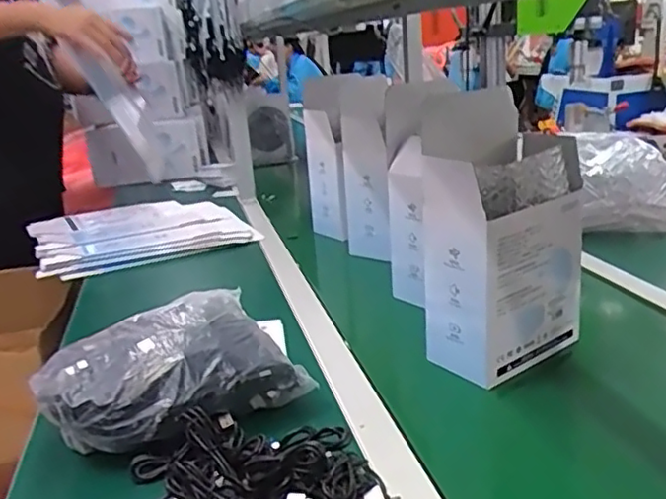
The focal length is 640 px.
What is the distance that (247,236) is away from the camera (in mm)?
1255

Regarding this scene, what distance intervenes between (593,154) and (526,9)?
109.7 centimetres

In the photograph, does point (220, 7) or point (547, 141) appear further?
point (220, 7)

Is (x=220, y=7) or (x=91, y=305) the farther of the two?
(x=220, y=7)

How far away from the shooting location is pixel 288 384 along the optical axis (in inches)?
25.29

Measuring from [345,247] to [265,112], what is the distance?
1.116 metres

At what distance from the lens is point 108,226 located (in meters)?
1.331

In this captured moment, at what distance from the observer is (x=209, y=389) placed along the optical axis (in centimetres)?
59.0

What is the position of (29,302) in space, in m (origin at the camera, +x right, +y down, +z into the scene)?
(-0.563, 0.098, 1.228)

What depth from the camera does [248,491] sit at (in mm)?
478

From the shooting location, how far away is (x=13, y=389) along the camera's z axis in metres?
1.163

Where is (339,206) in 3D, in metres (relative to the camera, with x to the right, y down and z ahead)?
(0.014, -0.084, 1.255)

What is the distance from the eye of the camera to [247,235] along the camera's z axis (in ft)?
4.133

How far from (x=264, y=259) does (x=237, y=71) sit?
0.614 metres

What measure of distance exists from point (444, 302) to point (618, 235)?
62.0cm

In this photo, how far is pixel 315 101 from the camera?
124.0cm

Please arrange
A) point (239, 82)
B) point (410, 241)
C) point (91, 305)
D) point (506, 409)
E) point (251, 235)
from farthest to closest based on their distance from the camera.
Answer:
point (239, 82) > point (251, 235) > point (91, 305) > point (410, 241) > point (506, 409)

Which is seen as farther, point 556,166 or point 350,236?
point 350,236

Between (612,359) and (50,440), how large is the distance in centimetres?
95.5

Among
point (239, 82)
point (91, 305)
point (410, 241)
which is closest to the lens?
point (410, 241)

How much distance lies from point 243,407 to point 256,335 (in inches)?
3.03

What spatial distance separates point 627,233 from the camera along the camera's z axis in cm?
114.4

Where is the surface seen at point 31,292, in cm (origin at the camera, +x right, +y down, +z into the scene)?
(-55.9, 8.0, 122.6)
